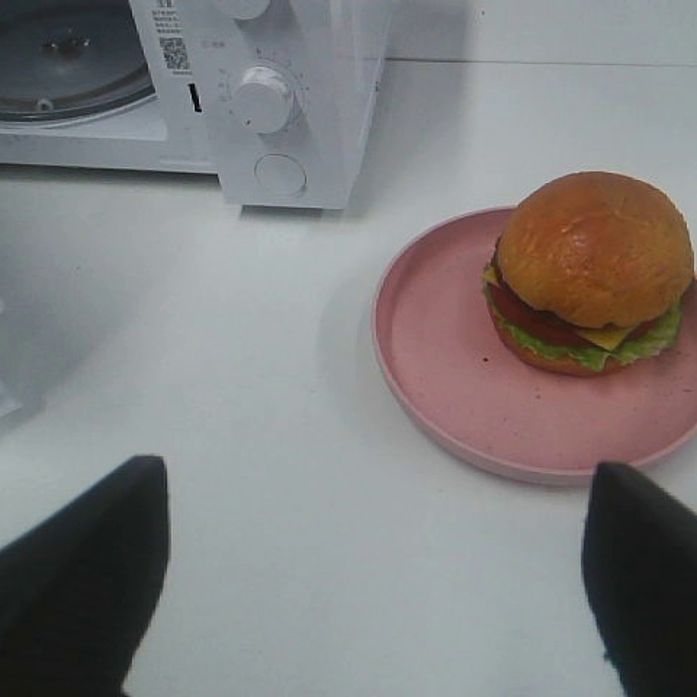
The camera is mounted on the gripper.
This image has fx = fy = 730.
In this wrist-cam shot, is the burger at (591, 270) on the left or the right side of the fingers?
right
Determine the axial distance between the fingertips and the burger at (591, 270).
~0.259 meters
